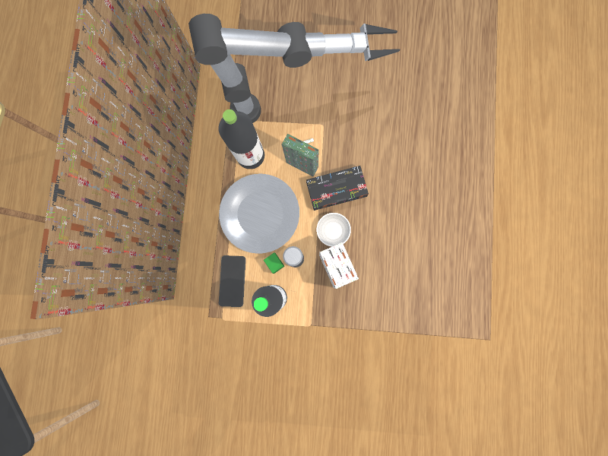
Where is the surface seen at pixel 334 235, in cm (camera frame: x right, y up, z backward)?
(9.0, -2.4, -121.5)

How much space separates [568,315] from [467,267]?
1.001 metres

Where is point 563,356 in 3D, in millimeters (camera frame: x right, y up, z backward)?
(1161, -576, -1818)

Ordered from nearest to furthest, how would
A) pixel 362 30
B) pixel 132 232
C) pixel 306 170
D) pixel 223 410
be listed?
pixel 362 30
pixel 306 170
pixel 132 232
pixel 223 410

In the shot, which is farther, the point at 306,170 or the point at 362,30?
the point at 306,170

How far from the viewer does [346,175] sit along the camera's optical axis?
3.925 ft

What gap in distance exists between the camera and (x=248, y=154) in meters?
1.115

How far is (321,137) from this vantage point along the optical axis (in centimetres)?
125.6

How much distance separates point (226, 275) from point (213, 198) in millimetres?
827

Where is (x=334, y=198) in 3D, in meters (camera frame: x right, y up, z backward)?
(0.088, 0.086, -1.189)

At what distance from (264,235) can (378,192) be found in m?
0.369

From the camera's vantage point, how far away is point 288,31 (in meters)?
0.959

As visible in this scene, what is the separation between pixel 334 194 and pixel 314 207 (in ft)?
0.234

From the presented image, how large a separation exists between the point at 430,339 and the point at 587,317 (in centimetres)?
71.2

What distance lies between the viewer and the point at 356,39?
1.016 meters

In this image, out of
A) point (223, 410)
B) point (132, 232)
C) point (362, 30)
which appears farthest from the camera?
point (223, 410)

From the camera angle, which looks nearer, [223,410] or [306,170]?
[306,170]

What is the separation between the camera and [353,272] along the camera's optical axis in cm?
104.3

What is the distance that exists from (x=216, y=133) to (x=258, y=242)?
97.7cm

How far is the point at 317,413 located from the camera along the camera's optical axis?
5.970 ft

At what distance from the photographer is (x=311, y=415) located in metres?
1.820

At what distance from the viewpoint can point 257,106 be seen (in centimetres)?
123.8
